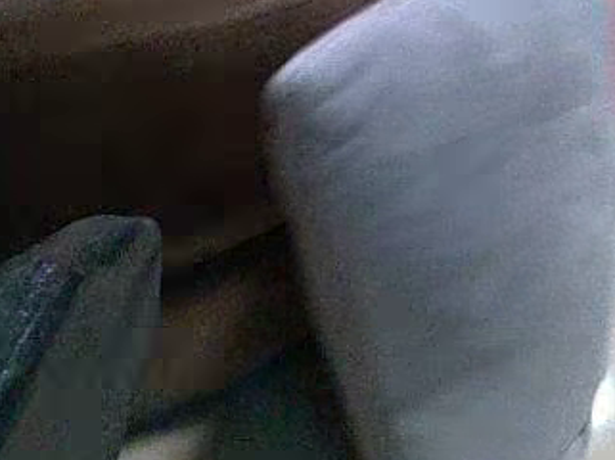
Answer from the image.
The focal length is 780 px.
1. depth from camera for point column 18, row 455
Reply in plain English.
Point column 18, row 455 sits 6.7cm from the camera.
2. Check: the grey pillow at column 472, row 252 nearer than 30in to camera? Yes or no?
yes
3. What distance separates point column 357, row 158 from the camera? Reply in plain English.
Looking through the camera, point column 357, row 158 is about 30.8cm away.
